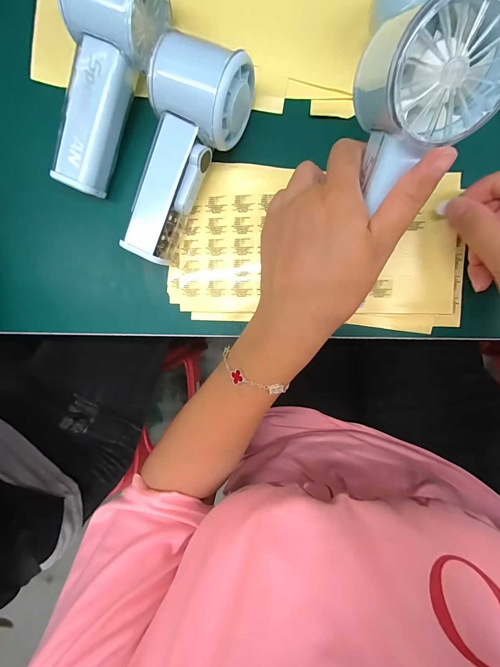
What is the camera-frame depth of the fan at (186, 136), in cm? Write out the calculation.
Opposite edges: (209, 42), (161, 264)
True size across the line of sight ≈ 16.9 cm
Apparent size = √((209 − 161)² + (264 − 42)²) = 227 px
Focal length ≈ 300 px
Distance from the camera = focal length × true size ÷ apparent size = 300 × 16.9 ÷ 227 = 22.3 cm
